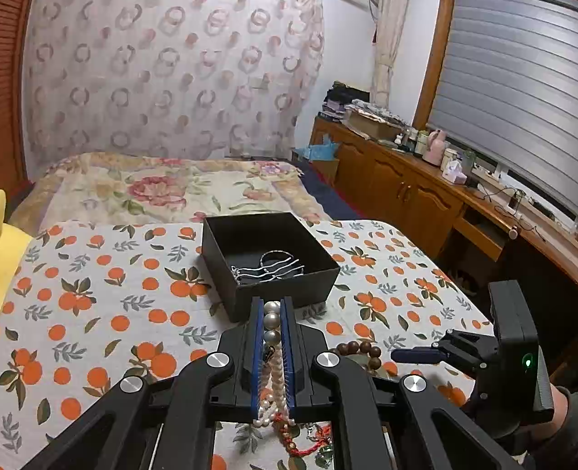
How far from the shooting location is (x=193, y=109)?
1.852m

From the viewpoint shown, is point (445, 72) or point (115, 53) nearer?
point (115, 53)

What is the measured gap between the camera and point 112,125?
1.618m

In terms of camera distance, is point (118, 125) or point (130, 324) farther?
point (118, 125)

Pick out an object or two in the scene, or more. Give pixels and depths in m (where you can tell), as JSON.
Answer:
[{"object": "pearl necklace", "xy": [271, 327]}, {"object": "black box", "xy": [267, 263], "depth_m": 0.384}]

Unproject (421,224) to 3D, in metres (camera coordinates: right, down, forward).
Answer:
(0.770, -0.062, 1.502)

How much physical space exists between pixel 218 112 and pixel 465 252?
2007 millimetres

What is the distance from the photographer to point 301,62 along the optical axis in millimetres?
1947

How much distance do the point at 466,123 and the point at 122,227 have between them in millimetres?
2070

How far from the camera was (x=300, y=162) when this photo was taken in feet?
5.564

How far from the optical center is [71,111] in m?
1.395

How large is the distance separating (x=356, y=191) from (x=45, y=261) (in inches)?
74.85

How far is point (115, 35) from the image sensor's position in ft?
4.138

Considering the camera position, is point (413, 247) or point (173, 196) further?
point (173, 196)

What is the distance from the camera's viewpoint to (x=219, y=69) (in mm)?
1760

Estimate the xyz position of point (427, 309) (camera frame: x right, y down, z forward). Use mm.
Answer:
(213, 112, 380)

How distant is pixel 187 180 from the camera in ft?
3.924

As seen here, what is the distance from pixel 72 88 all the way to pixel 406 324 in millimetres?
2232
